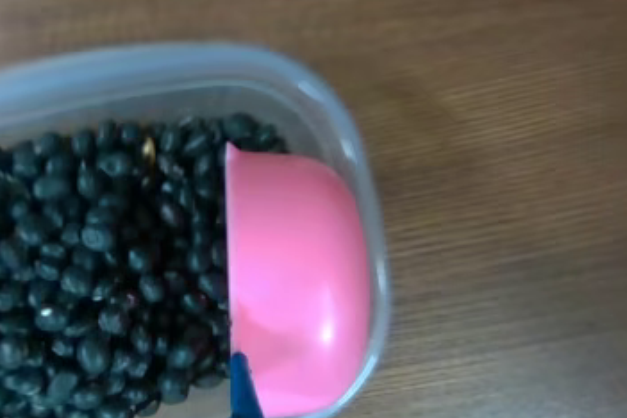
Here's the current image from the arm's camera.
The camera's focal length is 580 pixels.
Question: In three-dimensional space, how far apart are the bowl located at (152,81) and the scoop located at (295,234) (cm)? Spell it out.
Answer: six centimetres

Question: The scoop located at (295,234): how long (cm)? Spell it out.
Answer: seven centimetres

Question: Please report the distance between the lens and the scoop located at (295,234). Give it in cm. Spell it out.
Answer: fourteen centimetres

